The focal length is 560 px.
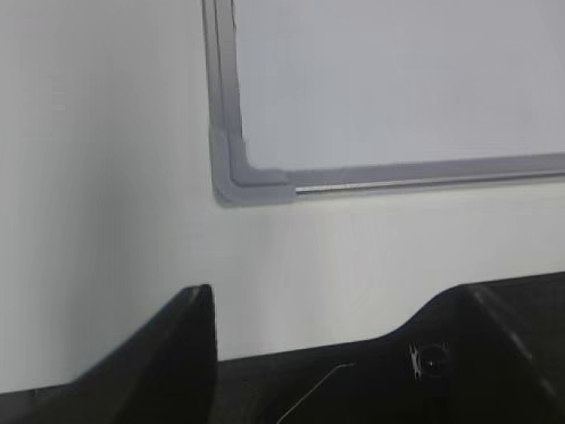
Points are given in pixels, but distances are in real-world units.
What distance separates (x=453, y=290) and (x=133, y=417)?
0.920 ft

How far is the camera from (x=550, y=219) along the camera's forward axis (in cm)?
34.9

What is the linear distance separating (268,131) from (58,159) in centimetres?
12.2

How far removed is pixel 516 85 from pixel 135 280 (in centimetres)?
27.0

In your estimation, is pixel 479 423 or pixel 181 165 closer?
pixel 479 423

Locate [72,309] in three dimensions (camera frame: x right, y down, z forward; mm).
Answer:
(-114, 53, 317)

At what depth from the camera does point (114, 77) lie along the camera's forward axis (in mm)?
343

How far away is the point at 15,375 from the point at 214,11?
0.238 m

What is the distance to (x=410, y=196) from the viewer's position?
0.345m

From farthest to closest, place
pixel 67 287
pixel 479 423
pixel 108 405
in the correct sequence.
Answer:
pixel 67 287 → pixel 479 423 → pixel 108 405

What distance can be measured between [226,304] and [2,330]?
4.61 inches

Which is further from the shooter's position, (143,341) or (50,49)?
(50,49)

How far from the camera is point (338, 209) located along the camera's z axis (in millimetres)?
339

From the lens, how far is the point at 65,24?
347 millimetres

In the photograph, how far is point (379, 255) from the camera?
0.336 meters

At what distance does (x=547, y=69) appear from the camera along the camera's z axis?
0.366 m

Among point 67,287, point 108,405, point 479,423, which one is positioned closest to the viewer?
point 108,405

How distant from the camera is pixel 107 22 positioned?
34.9 cm

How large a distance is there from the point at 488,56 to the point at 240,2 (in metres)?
0.168

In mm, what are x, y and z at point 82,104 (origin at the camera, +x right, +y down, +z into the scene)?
(-119, -65, 338)

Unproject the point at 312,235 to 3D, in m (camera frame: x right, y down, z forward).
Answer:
(0.018, 0.014, 0.335)

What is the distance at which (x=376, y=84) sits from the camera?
1.160ft
